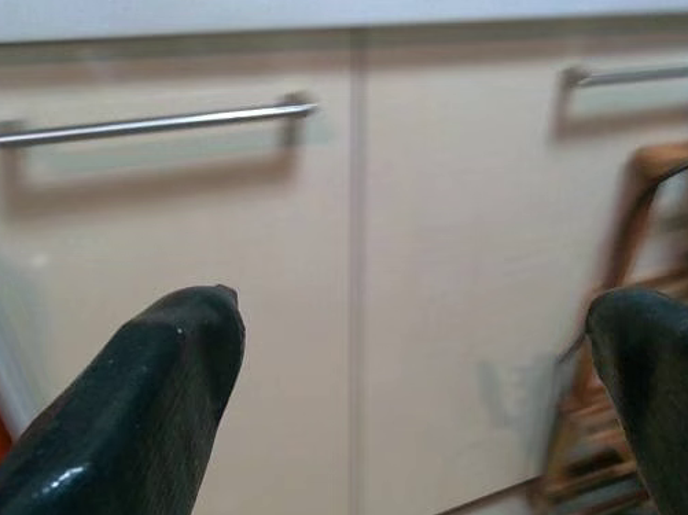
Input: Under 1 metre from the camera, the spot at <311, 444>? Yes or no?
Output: yes
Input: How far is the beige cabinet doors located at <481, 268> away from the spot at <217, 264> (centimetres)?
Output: About 25.7 centimetres apart.
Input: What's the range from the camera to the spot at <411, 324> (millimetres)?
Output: It's 564 millimetres away.
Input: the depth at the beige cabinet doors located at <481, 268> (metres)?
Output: The beige cabinet doors located at <481, 268> sits about 0.552 metres away.
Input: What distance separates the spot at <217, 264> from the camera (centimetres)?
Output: Approximately 45.0 centimetres.
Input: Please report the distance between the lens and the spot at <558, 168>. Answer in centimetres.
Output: 51.3 centimetres or so.
